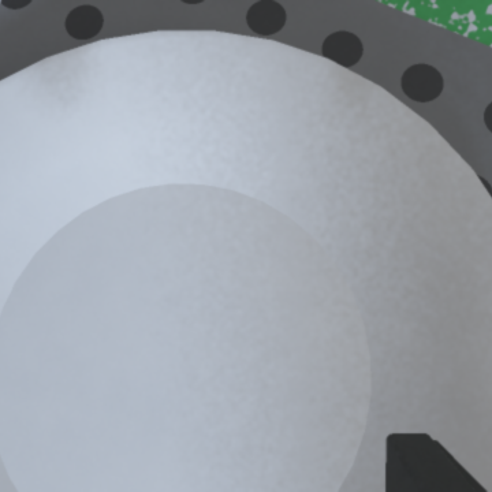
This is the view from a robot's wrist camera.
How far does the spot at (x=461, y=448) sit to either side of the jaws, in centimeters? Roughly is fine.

Right by 8 cm.

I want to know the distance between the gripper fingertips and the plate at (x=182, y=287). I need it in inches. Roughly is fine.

4 in.

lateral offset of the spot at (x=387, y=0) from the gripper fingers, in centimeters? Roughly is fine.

Right by 7 cm.

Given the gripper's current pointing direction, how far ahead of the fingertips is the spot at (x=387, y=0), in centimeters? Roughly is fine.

12 cm.

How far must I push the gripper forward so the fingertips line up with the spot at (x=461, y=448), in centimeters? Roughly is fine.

6 cm.

